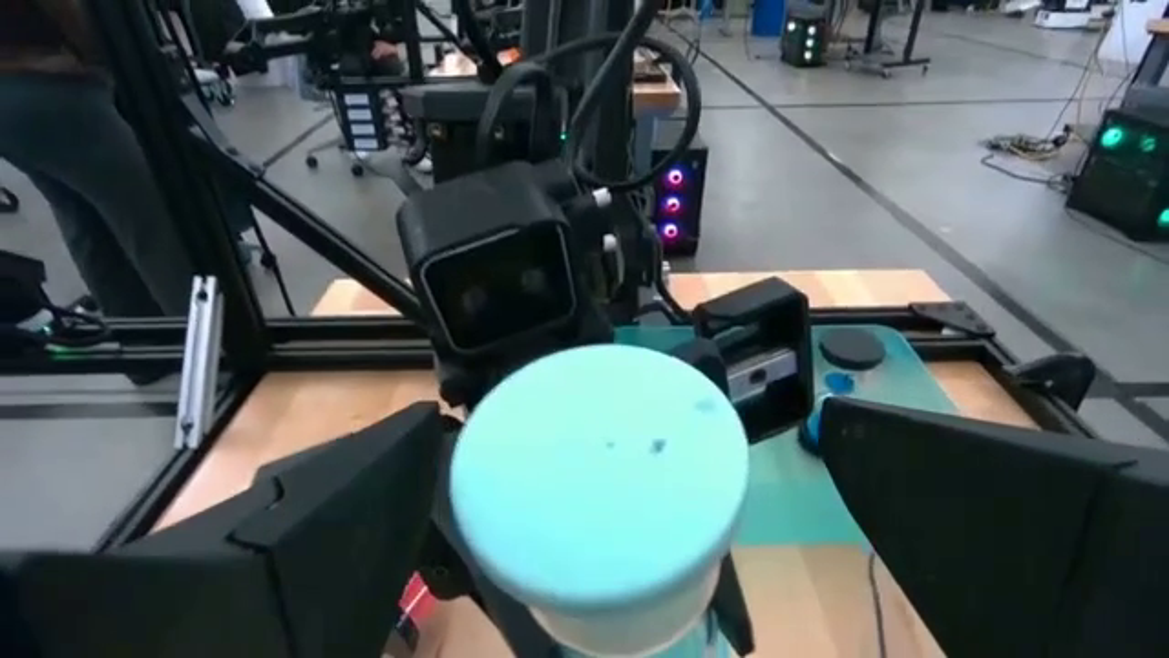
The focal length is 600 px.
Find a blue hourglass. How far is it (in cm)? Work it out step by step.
Position in the image: (598, 466)
Edges: (452, 501), (742, 501)
Size in pixels = 742 - 452 = 290 px
Physical size ≈ 4.0 cm
Distance from the camera = focal length · physical size / size in pixels = 600 · 4.0 / 290 = 8.3 cm
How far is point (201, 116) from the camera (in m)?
0.478
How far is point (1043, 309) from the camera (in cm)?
220.2
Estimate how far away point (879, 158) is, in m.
3.627
